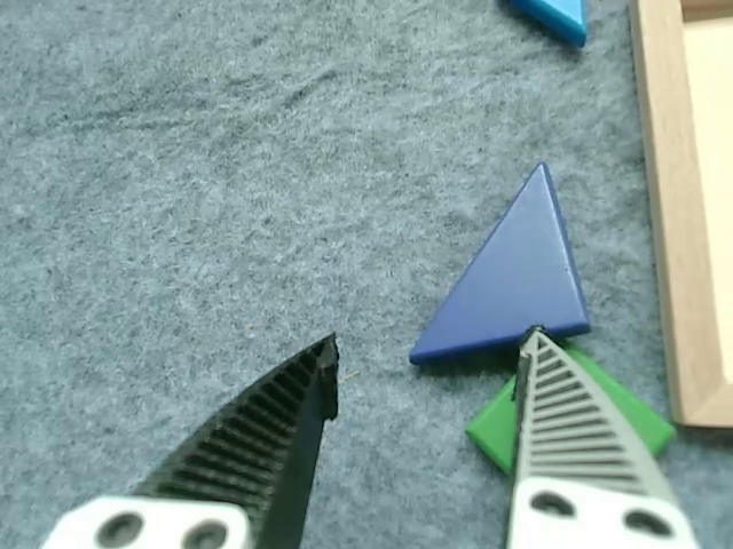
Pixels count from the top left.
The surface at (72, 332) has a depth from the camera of 17.8 cm.
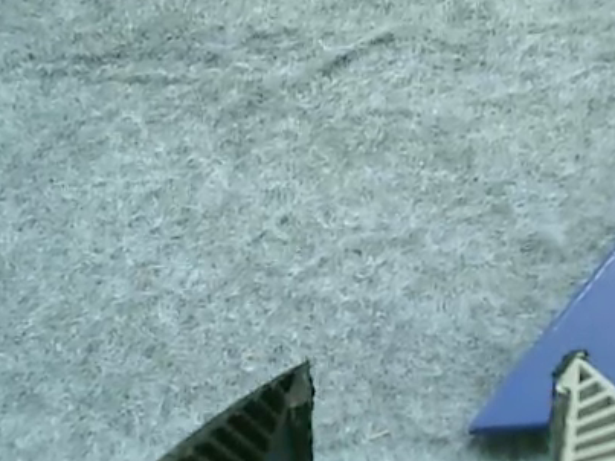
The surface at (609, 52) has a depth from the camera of 16.0 cm.
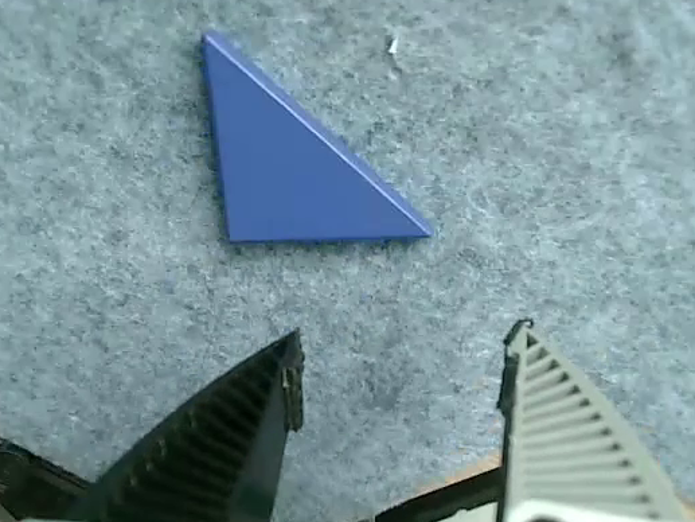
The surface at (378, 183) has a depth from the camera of 13.5 cm.
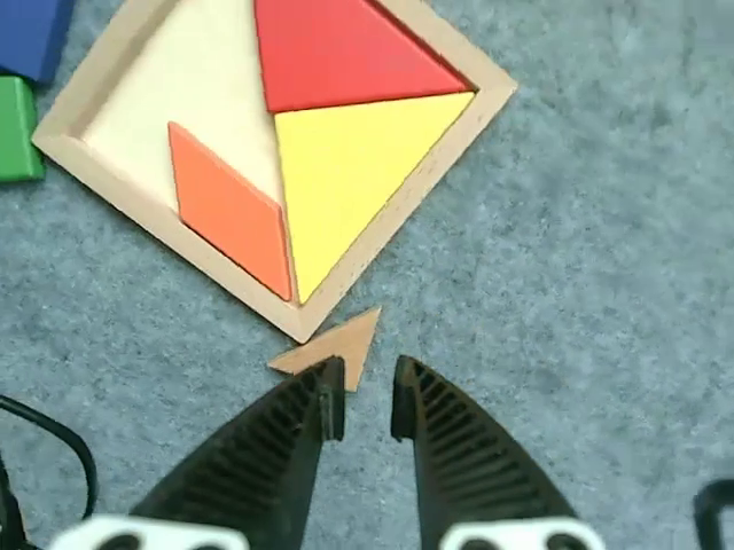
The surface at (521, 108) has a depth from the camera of 18.4 cm.
